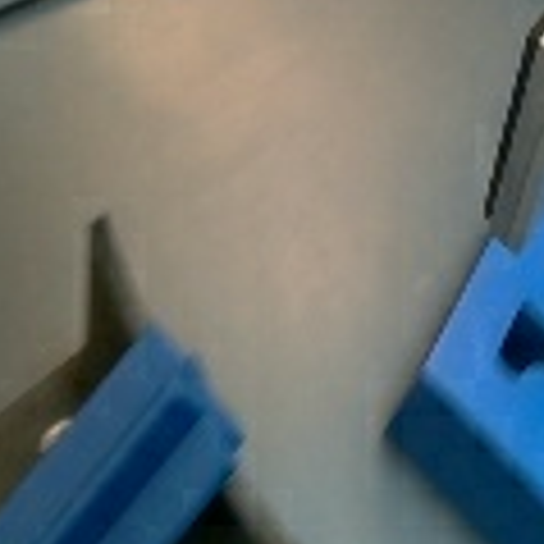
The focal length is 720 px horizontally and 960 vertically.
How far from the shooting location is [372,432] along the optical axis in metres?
0.33

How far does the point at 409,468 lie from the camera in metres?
0.33

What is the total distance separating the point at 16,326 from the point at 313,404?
0.428 ft

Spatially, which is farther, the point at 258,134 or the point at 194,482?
the point at 258,134

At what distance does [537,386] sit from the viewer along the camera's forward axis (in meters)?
0.30

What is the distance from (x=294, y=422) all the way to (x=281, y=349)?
0.03 metres

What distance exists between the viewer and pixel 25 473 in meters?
0.28

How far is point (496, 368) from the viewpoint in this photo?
11.68 inches

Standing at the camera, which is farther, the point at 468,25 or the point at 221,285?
the point at 468,25

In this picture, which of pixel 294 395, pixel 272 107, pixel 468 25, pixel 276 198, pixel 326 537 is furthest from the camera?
pixel 468 25

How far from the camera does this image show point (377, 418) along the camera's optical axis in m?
0.33

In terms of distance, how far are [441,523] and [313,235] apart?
120mm

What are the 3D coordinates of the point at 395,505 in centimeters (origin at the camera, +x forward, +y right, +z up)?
(31.8, 5.4, -7.6)

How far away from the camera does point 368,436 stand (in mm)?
328

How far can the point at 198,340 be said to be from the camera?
328mm

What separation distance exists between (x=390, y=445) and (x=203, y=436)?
0.14 m

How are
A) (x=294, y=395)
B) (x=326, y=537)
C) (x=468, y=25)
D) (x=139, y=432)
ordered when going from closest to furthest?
(x=139, y=432)
(x=326, y=537)
(x=294, y=395)
(x=468, y=25)

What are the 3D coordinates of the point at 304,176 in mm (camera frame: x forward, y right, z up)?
(381, 17, 39)

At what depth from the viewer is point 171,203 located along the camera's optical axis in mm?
354

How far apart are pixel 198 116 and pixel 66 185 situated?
0.08 meters

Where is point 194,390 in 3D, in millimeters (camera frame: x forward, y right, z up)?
(218, -23, -26)

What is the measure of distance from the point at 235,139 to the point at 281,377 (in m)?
0.10

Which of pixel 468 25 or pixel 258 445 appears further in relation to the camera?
pixel 468 25
